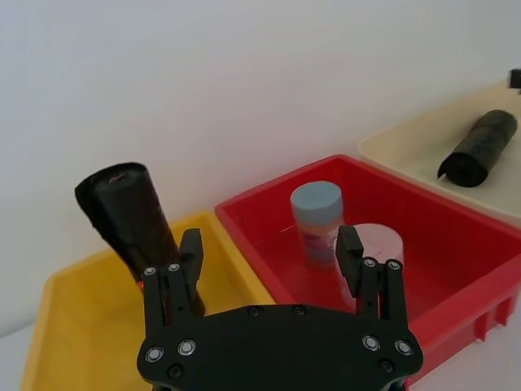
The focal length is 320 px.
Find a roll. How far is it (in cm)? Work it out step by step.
Position in the image: (130, 215)
Edge pixels: (104, 239), (159, 202)
Apparent span = sqrt((159 - 104)**2 + (239 - 202)**2) = 66 px
Actual span ~ 5.0 cm
Depth = focal length * actual span / apparent span = 320 * 5.0 / 66 = 24.2 cm
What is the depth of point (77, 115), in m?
0.299
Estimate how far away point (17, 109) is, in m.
0.277
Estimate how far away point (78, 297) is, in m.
0.331
